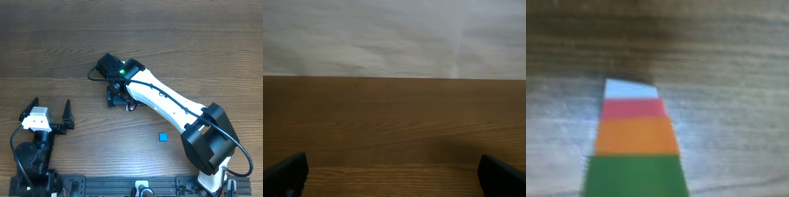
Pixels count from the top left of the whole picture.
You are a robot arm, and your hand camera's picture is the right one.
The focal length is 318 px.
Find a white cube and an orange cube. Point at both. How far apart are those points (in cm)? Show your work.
White cube: at (630, 89), depth ≈ 16.1 cm
Orange cube: at (637, 135), depth ≈ 10.1 cm
Offset in the image plane ≈ 2.0 cm
Depth offset = 16.1 - 10.1 = 6.0 cm
Total distance = √(offset in the image plane² + depth offset²) = √(2.0² + 6.0²) = 6.3 cm
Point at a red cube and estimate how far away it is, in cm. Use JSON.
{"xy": [633, 109], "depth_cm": 12.1}
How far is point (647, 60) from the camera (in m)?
0.159
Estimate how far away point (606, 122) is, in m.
0.110
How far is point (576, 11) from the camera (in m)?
0.148
